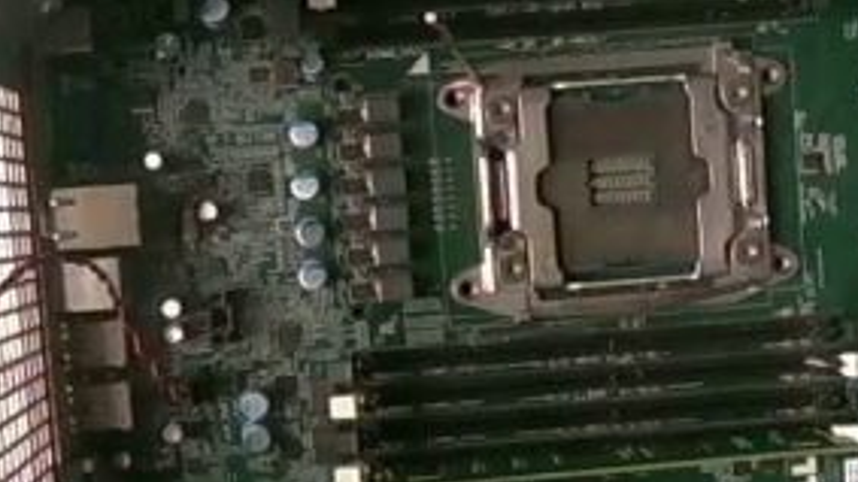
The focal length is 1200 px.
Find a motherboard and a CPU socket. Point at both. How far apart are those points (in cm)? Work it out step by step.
Motherboard: at (601, 237), depth ≈ 34.9 cm
CPU socket: at (623, 183), depth ≈ 34.8 cm
Difference across the image ≈ 1.7 cm
Depth difference = 34.9 − 34.8 = 0.1 cm
Distance = √(difference across the image² + depth difference²) = √(1.7² + 0.1²) = 1.7 cm
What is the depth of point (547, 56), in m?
0.348
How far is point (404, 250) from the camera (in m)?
0.346
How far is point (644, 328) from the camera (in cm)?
35.1
